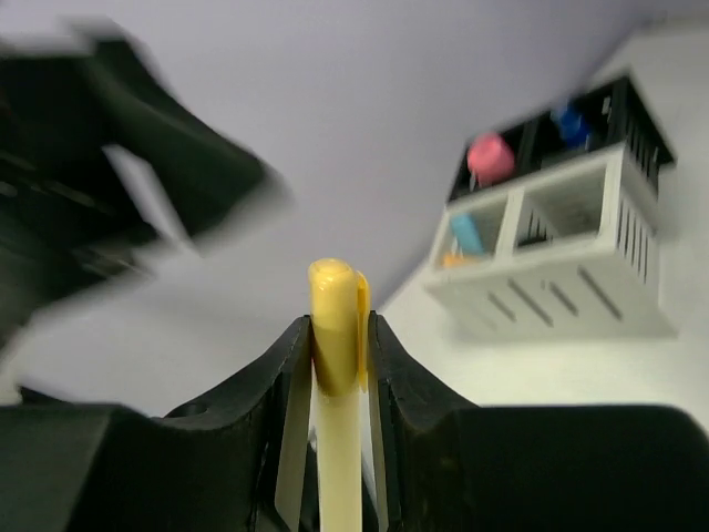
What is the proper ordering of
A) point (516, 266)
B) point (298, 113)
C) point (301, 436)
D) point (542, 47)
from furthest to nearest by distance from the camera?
point (542, 47), point (298, 113), point (516, 266), point (301, 436)

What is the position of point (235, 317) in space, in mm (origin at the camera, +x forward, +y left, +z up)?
(681, 189, -75)

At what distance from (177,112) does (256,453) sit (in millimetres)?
129

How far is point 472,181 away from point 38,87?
417 mm

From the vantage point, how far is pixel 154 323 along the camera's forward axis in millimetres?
650

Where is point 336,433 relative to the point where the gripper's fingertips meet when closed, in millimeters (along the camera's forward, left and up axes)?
(6, 2, -39)

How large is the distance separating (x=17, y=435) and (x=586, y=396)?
435mm

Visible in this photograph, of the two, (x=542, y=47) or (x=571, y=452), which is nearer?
(x=571, y=452)

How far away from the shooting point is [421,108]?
62.8cm

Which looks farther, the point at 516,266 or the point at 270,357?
the point at 516,266

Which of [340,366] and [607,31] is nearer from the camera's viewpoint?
[340,366]

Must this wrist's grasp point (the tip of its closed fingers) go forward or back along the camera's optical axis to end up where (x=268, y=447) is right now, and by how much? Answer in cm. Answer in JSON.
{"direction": "back", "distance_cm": 6.9}

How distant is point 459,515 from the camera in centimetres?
4.1

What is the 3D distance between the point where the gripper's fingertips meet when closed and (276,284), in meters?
0.54

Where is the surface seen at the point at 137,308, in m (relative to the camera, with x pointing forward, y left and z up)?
(0.633, 0.318, -0.057)

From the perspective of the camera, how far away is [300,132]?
0.60 m

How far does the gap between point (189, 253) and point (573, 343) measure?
501 mm

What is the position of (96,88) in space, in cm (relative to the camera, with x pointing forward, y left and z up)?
(17.2, 10.3, 7.2)

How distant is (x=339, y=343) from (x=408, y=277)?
0.60 meters

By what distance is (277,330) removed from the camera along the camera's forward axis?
2.329ft

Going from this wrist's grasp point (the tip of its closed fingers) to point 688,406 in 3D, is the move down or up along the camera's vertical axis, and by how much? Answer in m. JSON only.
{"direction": "down", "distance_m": 0.084}

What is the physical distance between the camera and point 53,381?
64.5cm

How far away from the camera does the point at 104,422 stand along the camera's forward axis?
0.113ft

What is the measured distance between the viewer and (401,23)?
57.7 cm

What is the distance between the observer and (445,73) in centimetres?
61.8

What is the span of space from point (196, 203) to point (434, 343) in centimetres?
45.5

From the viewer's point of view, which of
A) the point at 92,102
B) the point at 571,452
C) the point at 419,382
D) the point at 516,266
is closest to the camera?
the point at 571,452
